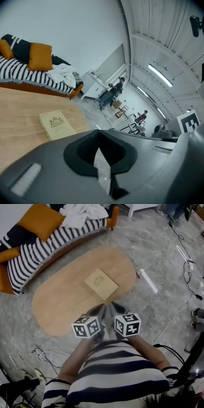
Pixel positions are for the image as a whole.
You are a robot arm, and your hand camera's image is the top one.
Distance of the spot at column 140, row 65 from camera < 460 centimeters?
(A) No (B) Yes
B
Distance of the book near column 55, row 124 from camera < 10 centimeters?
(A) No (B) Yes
A
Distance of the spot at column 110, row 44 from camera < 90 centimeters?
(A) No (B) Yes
A
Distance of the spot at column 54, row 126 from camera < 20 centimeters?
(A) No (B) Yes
A
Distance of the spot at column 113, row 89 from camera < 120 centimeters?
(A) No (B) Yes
A
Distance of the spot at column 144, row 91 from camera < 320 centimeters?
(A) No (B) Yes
A
